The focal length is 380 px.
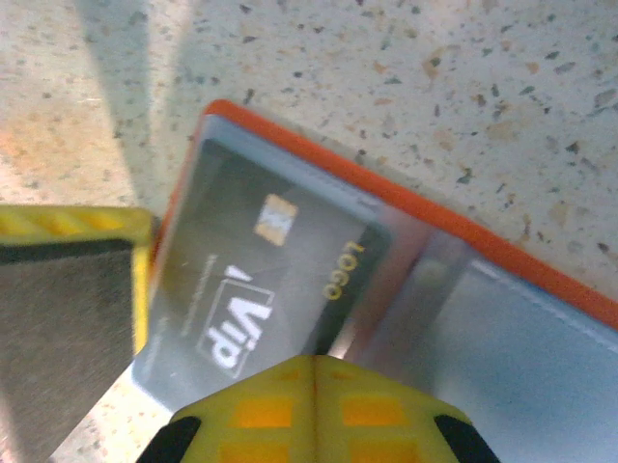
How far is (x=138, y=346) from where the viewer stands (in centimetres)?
10.0

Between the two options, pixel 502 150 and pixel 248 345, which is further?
pixel 248 345

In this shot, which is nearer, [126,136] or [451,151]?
[451,151]

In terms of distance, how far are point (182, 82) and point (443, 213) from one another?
82 mm

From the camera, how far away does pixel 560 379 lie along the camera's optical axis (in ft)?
0.250

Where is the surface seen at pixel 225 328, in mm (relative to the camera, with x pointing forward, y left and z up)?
(105, 24, -26)

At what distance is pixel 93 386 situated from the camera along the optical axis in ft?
0.290

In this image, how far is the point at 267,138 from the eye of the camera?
9.6cm

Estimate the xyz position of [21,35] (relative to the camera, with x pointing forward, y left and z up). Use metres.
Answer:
(0.136, 0.105, 0.073)

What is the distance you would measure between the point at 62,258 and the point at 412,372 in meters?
0.077

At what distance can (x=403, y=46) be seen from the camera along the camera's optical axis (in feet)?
0.274

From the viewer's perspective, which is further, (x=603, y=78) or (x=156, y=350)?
(x=156, y=350)

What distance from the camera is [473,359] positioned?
82 mm

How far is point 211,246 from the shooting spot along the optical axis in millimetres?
103

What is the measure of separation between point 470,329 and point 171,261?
0.265 feet

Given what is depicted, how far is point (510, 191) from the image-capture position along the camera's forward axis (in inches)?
3.12

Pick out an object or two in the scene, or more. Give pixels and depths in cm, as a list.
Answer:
- open card holder (483,241): 8.1 cm
